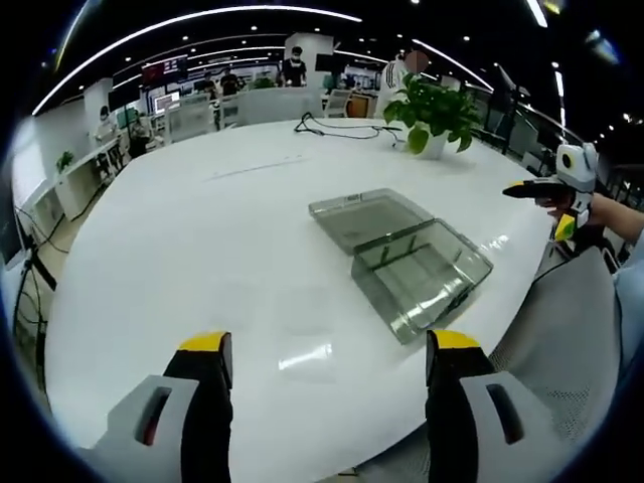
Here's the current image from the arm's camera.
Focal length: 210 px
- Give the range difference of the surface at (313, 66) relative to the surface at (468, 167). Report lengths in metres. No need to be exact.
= 2.19
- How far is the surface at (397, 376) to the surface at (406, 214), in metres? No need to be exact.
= 0.24
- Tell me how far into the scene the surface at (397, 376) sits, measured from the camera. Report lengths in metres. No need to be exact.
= 0.17
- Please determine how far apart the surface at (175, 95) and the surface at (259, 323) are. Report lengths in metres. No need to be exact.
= 2.87
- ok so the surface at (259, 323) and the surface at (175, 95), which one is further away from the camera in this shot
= surface at (175, 95)
